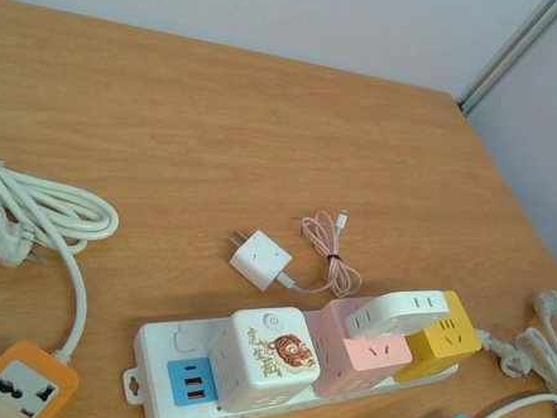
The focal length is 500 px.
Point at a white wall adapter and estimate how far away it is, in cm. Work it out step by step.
Position in the image: (260, 259)
Edge pixels: (242, 244), (278, 275)
Apparent size = sqrt((278 - 242)^2 + (275 - 244)^2) = 48 px
Real size ≈ 4.3 cm
Distance = focal length * real size / apparent size = 500 * 4.3 / 48 = 44.8 cm
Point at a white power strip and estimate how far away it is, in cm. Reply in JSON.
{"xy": [162, 344], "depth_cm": 35.9}
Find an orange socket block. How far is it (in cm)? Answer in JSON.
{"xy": [27, 376], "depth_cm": 30.6}
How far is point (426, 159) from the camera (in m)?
0.726
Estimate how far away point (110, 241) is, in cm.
41.7
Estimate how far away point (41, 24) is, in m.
0.510
